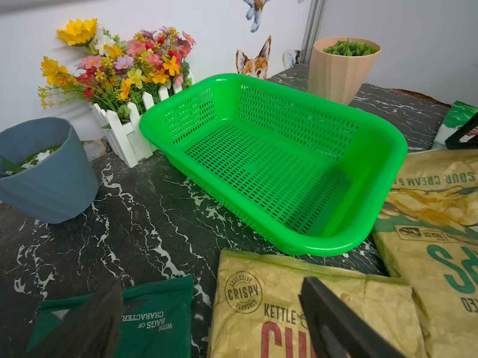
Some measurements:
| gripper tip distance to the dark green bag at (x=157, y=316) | 180 millimeters |
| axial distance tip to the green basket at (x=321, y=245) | 81 millimeters |
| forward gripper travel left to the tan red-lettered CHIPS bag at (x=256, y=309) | 78 millimeters |
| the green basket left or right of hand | Right |
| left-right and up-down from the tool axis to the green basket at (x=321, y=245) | 103 millimeters to the right, then 56 millimeters down |
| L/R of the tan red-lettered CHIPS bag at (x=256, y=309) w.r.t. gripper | Right |
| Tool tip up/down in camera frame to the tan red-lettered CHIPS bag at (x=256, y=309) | Down |
